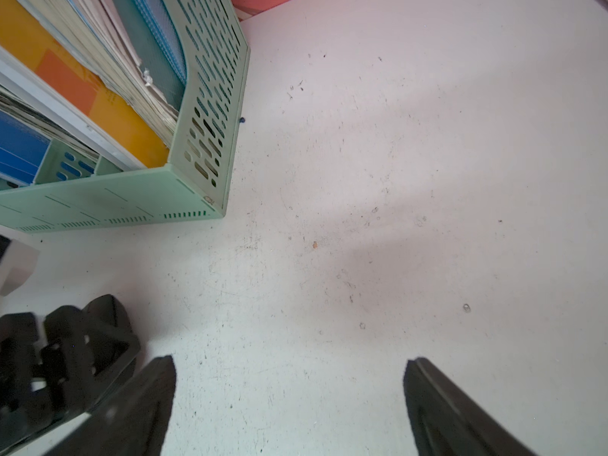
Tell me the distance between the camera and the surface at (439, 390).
Roughly 0.077 metres.
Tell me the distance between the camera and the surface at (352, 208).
Roughly 0.248 metres.
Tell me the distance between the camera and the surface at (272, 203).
Roughly 0.272 metres.
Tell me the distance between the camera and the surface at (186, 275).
Roughly 0.266 metres.
